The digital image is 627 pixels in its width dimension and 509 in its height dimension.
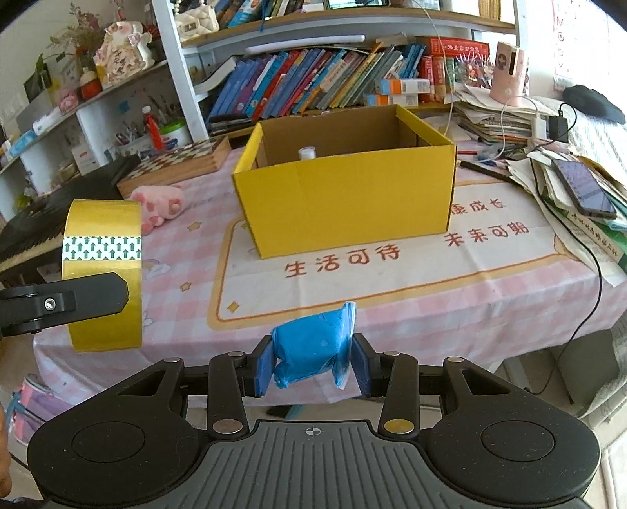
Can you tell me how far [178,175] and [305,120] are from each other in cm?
34.6

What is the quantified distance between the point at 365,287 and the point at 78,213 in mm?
259

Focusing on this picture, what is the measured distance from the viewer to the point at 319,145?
0.458 metres

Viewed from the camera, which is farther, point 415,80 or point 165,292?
point 415,80

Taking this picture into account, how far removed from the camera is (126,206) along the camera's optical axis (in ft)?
0.394

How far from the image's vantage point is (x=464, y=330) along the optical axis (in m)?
0.281

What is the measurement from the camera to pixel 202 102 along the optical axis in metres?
0.660

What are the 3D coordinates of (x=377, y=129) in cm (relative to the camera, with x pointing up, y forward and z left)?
(23.5, 43.8, -10.5)

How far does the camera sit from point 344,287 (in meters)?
0.303

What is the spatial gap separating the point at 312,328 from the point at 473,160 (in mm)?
524

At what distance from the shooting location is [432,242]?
33.0 cm

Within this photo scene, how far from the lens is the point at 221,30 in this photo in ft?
1.644

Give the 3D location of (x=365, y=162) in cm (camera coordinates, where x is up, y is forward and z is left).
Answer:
(10.7, 27.2, -5.0)

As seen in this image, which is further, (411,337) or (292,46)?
(292,46)

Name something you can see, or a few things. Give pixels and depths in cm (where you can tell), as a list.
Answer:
- blue packet (314, 349): 11.9 cm
- pink plush toy (161, 206): 44.5 cm
- chessboard (176, 163): 58.7 cm
- open yellow cardboard box (345, 204): 30.6 cm
- small white bottle (307, 153): 28.4 cm
- phone (584, 188)

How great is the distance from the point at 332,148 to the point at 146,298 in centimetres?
37.0

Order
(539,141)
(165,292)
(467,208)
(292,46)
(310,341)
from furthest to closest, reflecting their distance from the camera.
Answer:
(292,46) > (539,141) > (467,208) > (165,292) > (310,341)

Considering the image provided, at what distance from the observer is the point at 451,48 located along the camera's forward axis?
23.47 inches
